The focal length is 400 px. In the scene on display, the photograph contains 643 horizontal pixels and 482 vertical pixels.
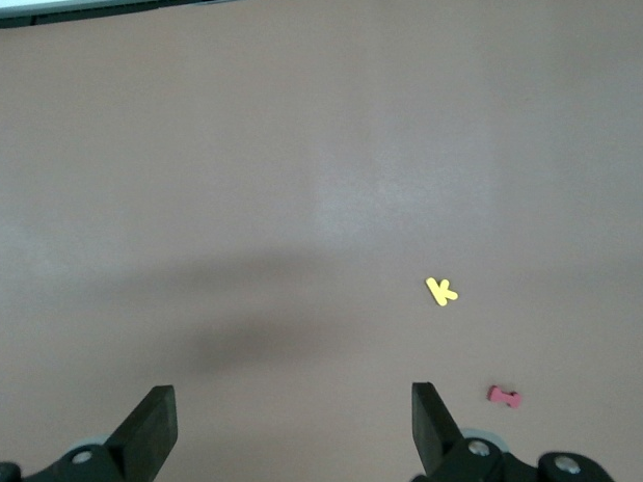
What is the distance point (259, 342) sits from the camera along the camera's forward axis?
1.425ft

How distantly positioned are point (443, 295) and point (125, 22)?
1.461 feet

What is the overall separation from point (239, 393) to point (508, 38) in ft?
1.569

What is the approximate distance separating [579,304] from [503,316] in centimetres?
8.4

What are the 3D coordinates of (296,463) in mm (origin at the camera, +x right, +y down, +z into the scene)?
(-27, 245, 438)

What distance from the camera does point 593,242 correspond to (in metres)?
0.432

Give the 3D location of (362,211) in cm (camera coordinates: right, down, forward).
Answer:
(4.3, -3.2, 43.1)

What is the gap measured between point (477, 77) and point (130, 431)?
0.446 m

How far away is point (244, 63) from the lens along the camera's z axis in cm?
42.6

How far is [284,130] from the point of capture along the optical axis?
0.428 meters

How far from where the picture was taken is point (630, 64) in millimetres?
427

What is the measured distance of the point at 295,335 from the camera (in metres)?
0.434

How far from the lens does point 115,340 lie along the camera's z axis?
1.423 feet

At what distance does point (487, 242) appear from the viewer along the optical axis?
43.2cm

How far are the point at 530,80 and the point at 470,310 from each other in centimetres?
25.4

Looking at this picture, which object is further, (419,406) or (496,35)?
(496,35)

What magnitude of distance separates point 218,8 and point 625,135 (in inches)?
17.95

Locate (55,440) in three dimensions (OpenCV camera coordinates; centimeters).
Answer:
(-29.3, 22.0, 43.6)

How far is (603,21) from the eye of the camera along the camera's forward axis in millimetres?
426

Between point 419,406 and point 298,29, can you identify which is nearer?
point 419,406
